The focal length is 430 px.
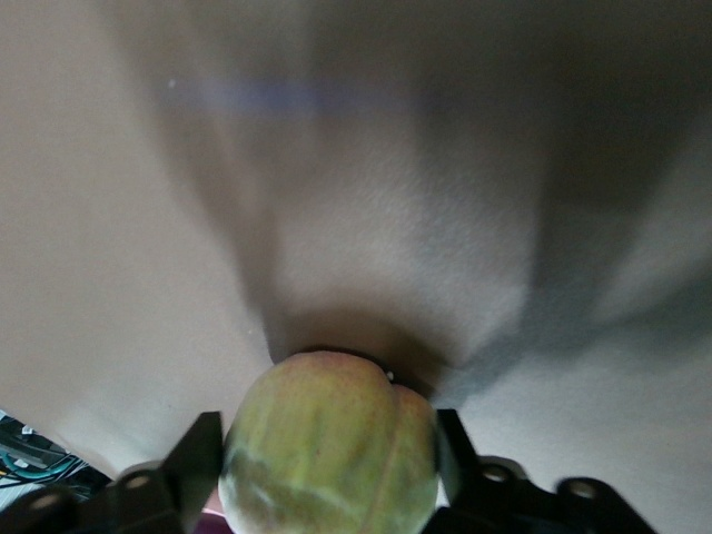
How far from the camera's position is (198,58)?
0.094 m

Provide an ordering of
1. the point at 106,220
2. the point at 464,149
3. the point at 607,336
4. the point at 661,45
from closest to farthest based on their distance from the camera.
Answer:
the point at 661,45
the point at 464,149
the point at 607,336
the point at 106,220

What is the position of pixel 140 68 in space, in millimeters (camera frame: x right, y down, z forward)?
(-51, -47, 100)

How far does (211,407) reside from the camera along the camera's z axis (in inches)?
10.65

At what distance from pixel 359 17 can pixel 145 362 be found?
22.6 centimetres

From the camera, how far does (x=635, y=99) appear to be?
0.241 feet

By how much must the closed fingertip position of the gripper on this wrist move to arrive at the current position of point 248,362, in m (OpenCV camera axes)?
(-0.041, -0.016, 0.038)

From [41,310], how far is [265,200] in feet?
0.630

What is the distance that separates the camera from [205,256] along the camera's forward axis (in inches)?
5.71

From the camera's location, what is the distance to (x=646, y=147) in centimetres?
7.8

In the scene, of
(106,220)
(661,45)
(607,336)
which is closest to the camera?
(661,45)

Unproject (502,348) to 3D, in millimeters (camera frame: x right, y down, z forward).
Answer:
(45, 25, 134)

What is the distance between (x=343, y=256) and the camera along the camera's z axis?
123 millimetres

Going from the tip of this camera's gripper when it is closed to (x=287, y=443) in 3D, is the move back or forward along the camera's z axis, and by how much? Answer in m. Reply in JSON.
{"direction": "back", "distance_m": 0.037}

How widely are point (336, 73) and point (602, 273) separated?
2.98 inches

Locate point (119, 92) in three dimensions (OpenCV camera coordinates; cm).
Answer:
(-6.0, -4.4, 10.6)

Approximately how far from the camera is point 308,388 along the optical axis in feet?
0.453

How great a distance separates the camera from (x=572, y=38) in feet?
0.229

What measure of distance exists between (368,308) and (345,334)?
0.023 metres

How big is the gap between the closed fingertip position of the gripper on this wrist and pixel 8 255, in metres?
0.166

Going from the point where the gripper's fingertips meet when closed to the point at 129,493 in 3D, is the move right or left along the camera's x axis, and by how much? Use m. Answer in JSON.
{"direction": "left", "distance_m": 0.045}

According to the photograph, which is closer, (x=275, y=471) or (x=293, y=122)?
(x=293, y=122)

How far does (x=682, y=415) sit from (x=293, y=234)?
0.128 m

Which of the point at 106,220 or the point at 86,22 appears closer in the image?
the point at 86,22

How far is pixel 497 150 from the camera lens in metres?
0.087

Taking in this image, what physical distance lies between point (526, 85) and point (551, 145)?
1.3 centimetres
